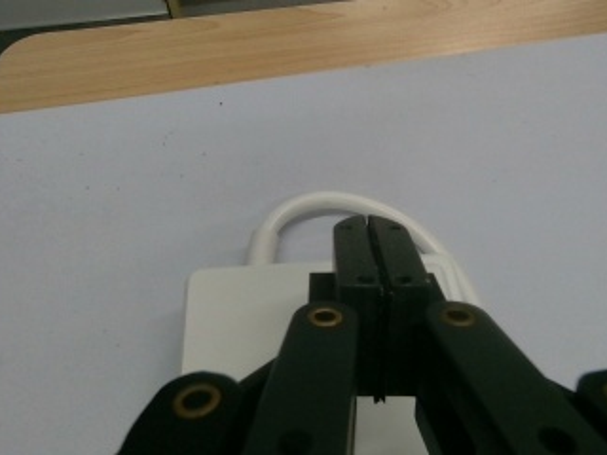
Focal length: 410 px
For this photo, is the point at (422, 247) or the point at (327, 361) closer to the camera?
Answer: the point at (327, 361)
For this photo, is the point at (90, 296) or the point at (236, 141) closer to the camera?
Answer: the point at (90, 296)
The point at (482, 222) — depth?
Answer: 17.2 cm
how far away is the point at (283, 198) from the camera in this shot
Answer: 17.8 cm
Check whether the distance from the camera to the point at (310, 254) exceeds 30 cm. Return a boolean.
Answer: false
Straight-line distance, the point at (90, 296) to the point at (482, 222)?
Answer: 15.8 cm
